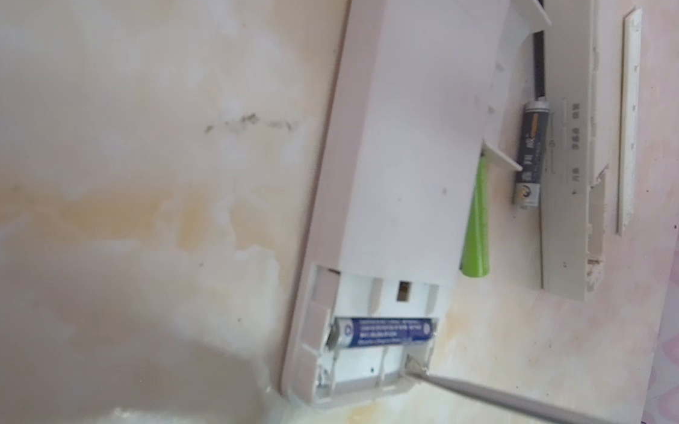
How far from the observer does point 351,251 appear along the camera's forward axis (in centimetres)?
9.5

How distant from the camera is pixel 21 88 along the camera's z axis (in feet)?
0.200

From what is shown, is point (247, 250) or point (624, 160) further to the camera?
point (624, 160)

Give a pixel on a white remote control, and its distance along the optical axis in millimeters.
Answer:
(395, 125), 99 millimeters

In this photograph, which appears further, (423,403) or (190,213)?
(423,403)

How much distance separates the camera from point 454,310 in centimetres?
16.0

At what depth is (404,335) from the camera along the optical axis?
11.4cm

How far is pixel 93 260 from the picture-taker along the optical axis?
0.070 metres

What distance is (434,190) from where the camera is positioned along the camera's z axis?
0.110m

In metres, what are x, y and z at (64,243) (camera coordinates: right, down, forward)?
(-0.046, 0.005, 0.066)

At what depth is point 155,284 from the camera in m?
0.077

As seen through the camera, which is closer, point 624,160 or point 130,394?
point 130,394

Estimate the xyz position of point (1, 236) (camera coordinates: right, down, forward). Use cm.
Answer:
(-5.2, 0.4, 6.0)

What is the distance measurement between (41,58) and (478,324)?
0.562ft

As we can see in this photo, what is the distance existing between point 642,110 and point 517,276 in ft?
0.762

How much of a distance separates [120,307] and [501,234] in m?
0.157

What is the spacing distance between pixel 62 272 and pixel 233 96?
45 mm

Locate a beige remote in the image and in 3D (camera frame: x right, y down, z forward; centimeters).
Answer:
[572, 125], at (10.2, -3.5, 18.3)

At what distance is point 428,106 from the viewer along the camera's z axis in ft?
0.347
